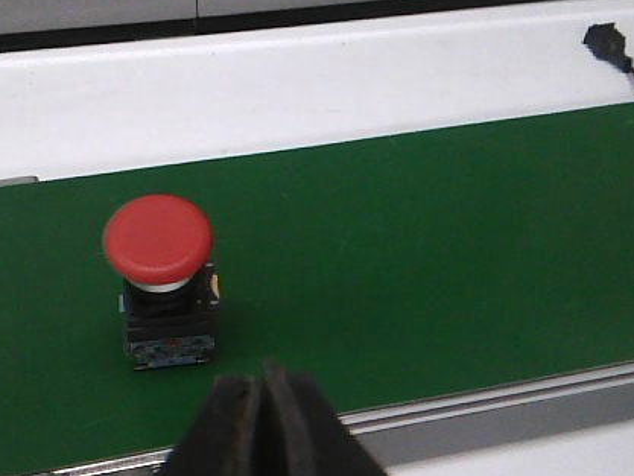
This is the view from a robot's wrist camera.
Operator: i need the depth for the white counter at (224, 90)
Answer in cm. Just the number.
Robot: 50.9
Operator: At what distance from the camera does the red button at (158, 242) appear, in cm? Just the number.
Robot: 25.7
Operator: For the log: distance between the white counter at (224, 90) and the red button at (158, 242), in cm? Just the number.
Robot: 27.2
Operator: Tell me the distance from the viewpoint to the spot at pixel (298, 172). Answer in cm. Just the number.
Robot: 38.1
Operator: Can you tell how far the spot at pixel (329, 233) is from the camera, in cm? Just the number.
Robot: 36.0
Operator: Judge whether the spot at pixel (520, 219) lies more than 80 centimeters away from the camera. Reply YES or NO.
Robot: NO
